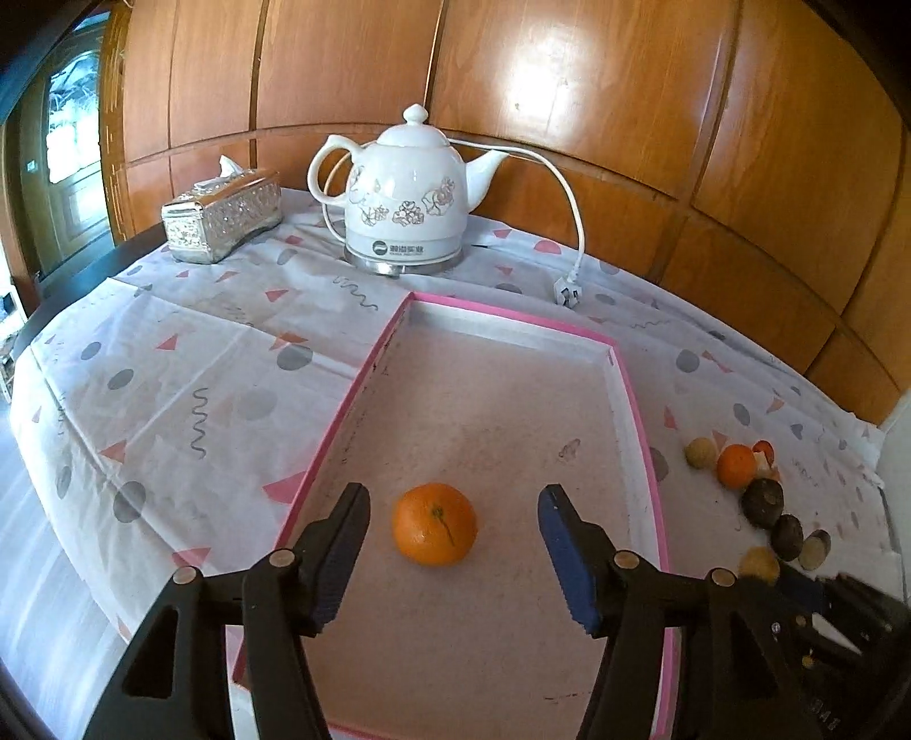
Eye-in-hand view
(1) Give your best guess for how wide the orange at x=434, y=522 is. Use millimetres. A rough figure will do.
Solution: roughly 39 millimetres
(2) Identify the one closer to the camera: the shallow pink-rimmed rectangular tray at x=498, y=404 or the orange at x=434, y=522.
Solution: Going with the orange.
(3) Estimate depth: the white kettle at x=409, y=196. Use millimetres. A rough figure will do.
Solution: That's 317 millimetres.
